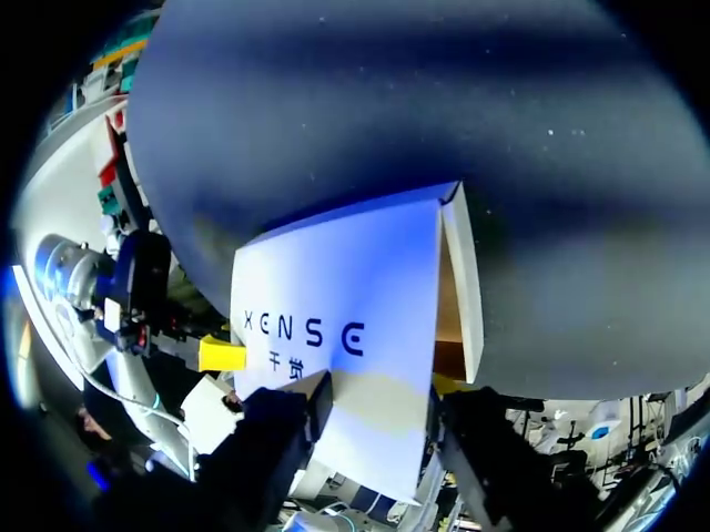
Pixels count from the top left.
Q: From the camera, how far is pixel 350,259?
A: 4.4 inches
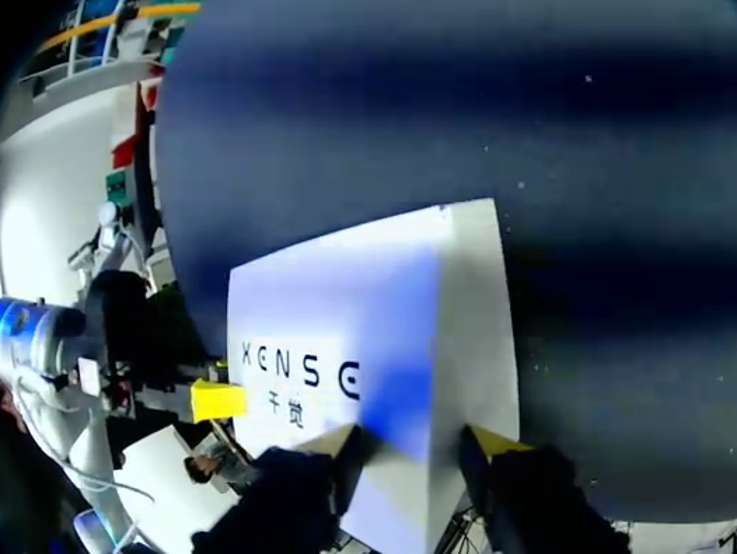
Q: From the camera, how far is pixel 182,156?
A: 14.9 inches
